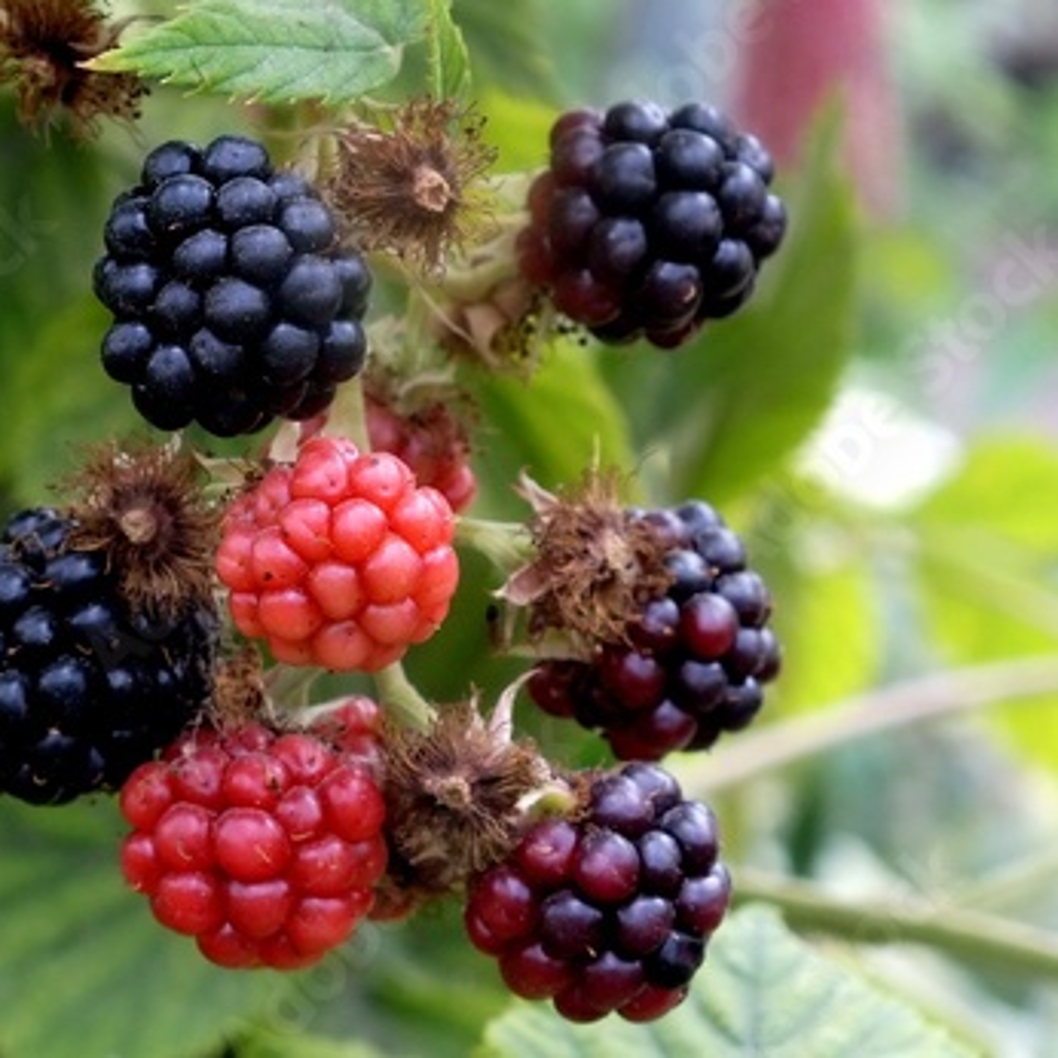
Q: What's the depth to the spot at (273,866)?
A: 25.9 cm
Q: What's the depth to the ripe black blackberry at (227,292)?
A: 25.0 cm
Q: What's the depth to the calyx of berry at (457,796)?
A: 25.7 cm
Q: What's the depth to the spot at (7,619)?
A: 26.4 cm
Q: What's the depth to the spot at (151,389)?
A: 25.1 cm
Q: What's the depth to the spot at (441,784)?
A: 25.8 cm
